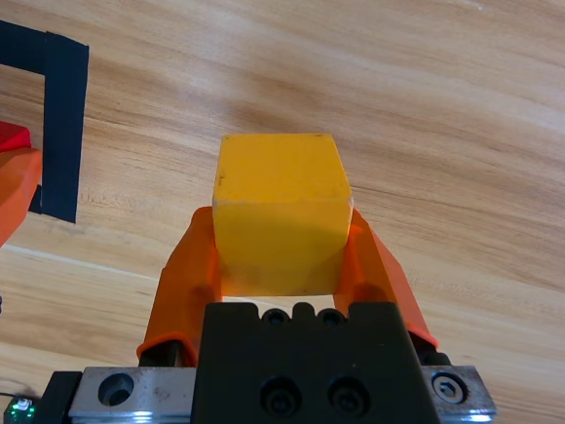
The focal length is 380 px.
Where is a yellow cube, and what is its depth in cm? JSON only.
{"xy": [282, 200], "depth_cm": 10.8}
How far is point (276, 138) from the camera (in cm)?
13.2
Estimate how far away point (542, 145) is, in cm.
19.8
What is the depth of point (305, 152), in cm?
12.6
